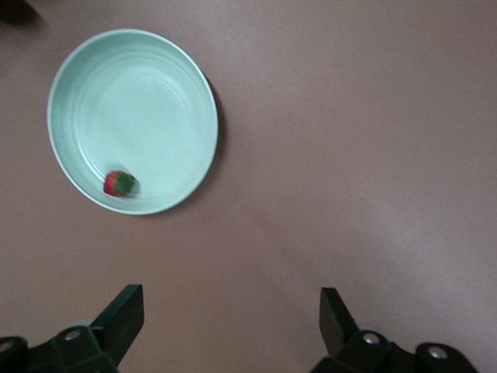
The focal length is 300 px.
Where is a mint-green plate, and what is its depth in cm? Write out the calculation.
Pixel: (132, 105)
Opposite edges: (132, 29), (132, 214)
Apparent span = 214 - 29 = 185 px
Real span ≈ 19.8 cm
Depth = focal length × real span / apparent span = 300 × 19.8 / 185 = 32.1 cm
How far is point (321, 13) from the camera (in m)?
0.311
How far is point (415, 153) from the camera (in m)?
0.319
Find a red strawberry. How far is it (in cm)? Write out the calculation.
Pixel: (119, 183)
Opposite edges: (106, 179), (131, 189)
Apparent span = √((131 - 106)² + (189 - 179)²) = 27 px
Real span ≈ 2.9 cm
Depth = focal length × real span / apparent span = 300 × 2.9 / 27 = 32.2 cm
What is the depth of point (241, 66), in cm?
32.9
